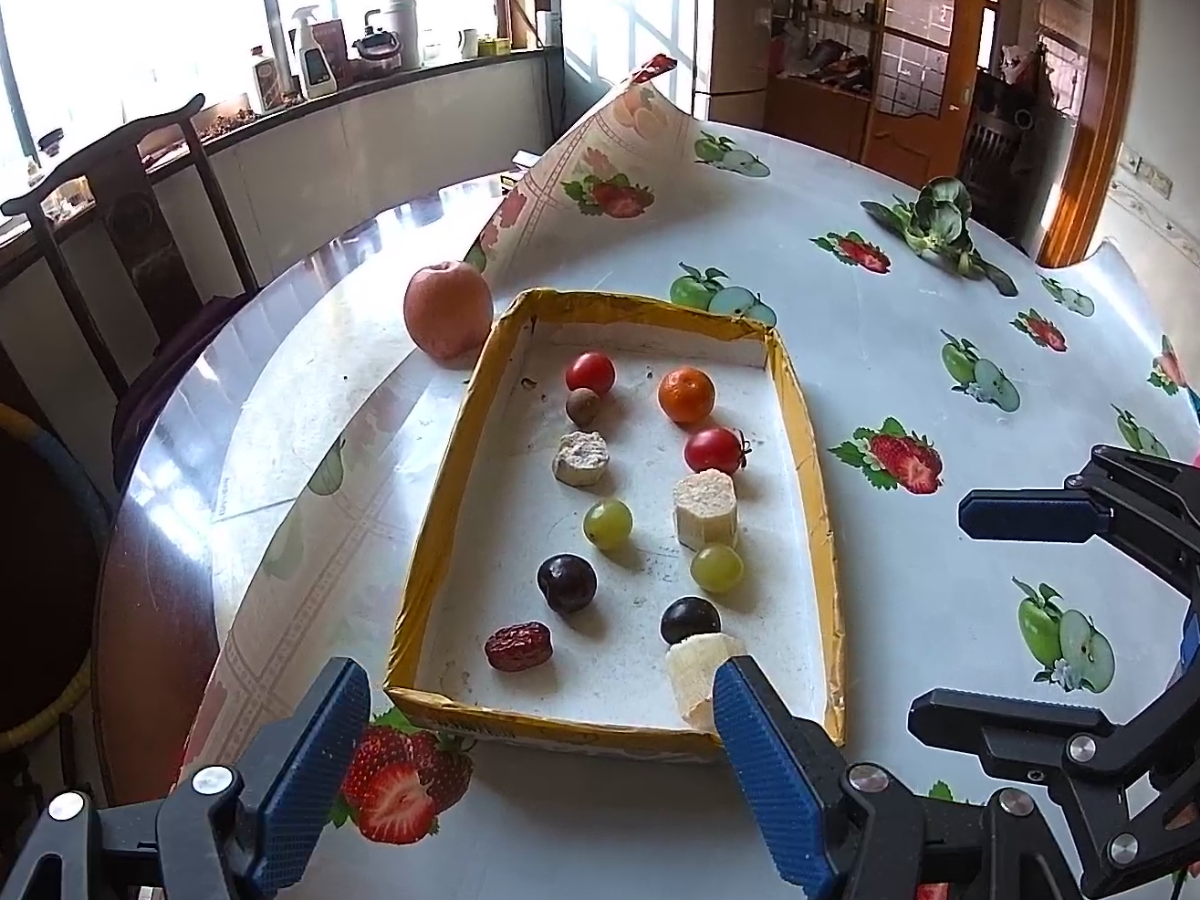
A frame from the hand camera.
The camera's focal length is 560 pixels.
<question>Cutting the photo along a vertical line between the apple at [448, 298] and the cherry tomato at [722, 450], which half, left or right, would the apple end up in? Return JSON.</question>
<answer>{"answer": "left"}</answer>
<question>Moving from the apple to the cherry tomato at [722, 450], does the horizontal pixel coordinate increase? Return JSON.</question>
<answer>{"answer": "yes"}</answer>
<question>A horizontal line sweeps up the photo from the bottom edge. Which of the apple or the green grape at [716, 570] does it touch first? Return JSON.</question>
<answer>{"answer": "the green grape"}</answer>
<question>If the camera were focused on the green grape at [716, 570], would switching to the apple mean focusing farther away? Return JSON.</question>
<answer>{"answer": "yes"}</answer>
